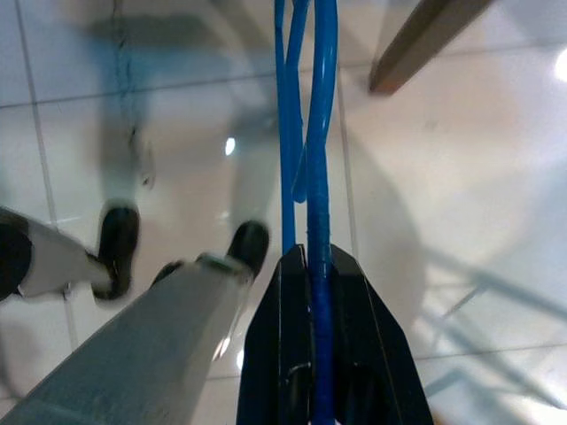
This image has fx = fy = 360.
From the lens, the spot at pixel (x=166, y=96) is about 667 millimeters away.
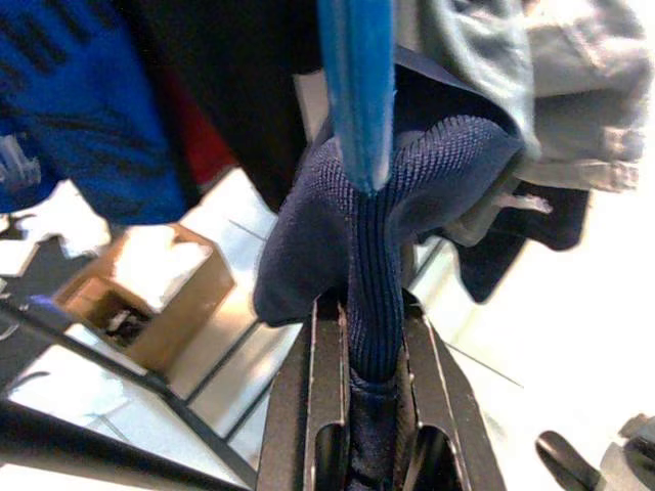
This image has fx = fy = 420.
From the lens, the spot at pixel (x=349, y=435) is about 70 millimeters away.
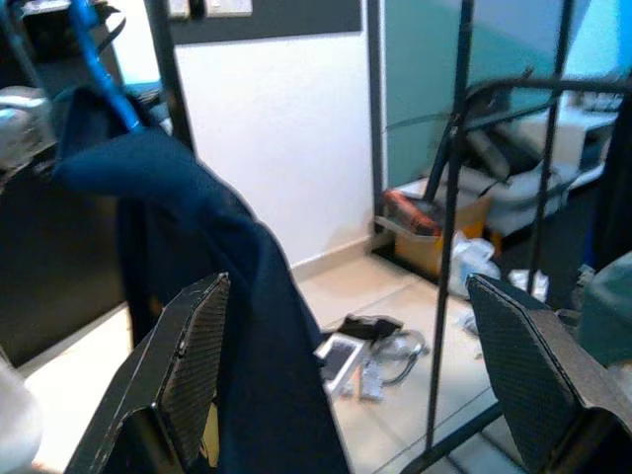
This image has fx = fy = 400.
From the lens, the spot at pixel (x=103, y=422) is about 65 millimeters away.
